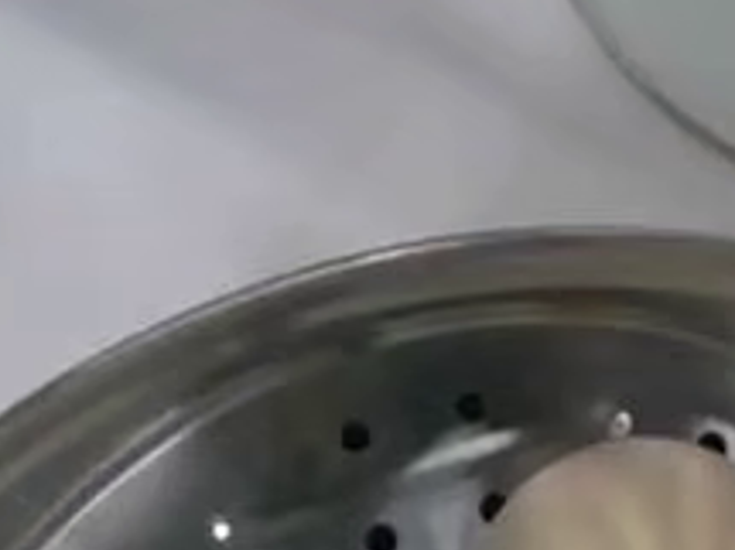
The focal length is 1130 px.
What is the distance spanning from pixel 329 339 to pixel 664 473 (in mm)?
78

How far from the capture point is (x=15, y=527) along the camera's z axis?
0.252 meters

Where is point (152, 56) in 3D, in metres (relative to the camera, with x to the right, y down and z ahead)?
(-0.069, -0.073, 0.415)

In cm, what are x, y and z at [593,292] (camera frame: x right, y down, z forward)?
(5.0, 0.4, 24.7)

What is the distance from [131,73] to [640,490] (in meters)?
0.256

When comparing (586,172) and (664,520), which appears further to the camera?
(586,172)

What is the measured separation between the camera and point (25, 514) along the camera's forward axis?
25.2 cm

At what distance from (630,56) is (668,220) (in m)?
0.061

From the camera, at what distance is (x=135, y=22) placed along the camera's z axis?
41.8 centimetres

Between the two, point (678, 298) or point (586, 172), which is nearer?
point (678, 298)

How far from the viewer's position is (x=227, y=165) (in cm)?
40.8

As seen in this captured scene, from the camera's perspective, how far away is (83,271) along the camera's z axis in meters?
0.405

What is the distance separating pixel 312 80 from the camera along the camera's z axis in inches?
16.19

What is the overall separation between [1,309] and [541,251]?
22.2cm

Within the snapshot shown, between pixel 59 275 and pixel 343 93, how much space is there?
0.112 m

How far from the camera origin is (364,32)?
41.3 cm

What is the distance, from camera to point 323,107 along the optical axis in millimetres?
409

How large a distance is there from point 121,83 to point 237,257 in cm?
7.0

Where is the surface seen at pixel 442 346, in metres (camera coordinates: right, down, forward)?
(0.017, 0.016, 0.252)

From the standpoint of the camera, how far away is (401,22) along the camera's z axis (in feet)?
1.353
